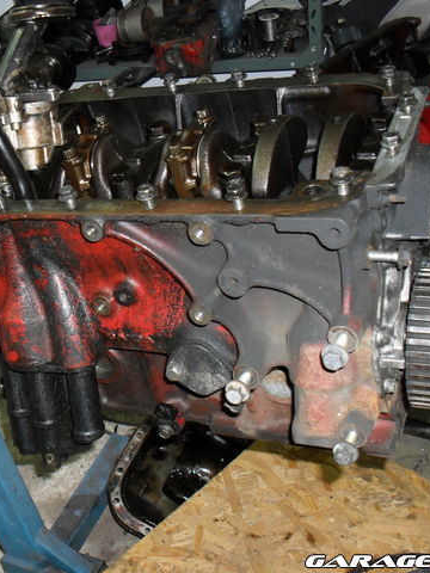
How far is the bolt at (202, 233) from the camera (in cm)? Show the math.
Opposite edges: (187, 233), (213, 233)
Real size ≈ 2.0 cm
Size in pixels = 213 - 187 = 26 px
Focal length ≈ 770 px
Depth = focal length · real size / size in pixels = 770 · 2.0 / 26 = 59.2 cm
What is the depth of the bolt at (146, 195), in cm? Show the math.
Opposite edges: (147, 183), (147, 209)
Real size ≈ 2.0 cm
Size in pixels = 209 - 183 = 26 px
Depth = focal length · real size / size in pixels = 770 · 2.0 / 26 = 59.2 cm
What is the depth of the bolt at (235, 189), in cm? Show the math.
Opposite edges: (232, 163), (236, 210)
Real size ≈ 3.5 cm
Size in pixels = √((236 - 232)² + (210 - 163)²) = 47 px
Depth = focal length · real size / size in pixels = 770 · 3.5 / 47 = 57.3 cm
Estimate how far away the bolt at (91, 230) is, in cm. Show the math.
Opposite edges: (80, 230), (103, 230)
Real size ≈ 1.9 cm
Size in pixels = 103 - 80 = 23 px
Depth = focal length · real size / size in pixels = 770 · 1.9 / 23 = 63.6 cm
